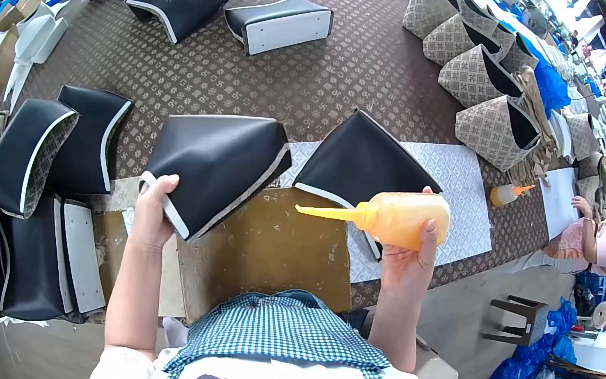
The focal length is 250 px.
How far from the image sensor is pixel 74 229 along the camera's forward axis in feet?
1.382

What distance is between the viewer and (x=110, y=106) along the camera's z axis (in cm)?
54.2

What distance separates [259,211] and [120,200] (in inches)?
15.18

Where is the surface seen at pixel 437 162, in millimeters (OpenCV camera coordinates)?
(416, -87, 697)

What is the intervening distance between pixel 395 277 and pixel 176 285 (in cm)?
48.4

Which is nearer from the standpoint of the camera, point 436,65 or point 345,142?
point 345,142

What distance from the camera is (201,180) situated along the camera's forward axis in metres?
0.329

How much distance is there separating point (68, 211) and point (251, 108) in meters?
0.564

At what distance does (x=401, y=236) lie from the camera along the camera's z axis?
0.872 ft

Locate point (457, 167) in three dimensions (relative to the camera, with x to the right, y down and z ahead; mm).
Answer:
(506, -78, 708)

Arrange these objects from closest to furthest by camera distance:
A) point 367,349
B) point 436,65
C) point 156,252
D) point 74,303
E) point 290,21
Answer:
point 367,349 < point 156,252 < point 74,303 < point 290,21 < point 436,65

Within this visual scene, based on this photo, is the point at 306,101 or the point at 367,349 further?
the point at 306,101

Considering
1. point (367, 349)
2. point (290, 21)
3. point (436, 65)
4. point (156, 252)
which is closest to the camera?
point (367, 349)

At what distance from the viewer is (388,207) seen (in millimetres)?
255

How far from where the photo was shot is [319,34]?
69.8 cm

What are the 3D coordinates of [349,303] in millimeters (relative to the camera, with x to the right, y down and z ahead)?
(119, 276, 564)

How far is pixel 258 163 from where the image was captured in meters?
0.395

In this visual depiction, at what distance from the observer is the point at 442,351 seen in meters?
1.341

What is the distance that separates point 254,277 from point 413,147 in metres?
0.571

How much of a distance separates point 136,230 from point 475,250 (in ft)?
2.895

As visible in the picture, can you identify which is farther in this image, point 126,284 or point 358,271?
point 358,271

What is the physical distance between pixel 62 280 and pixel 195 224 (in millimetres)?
417

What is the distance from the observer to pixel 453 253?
640mm
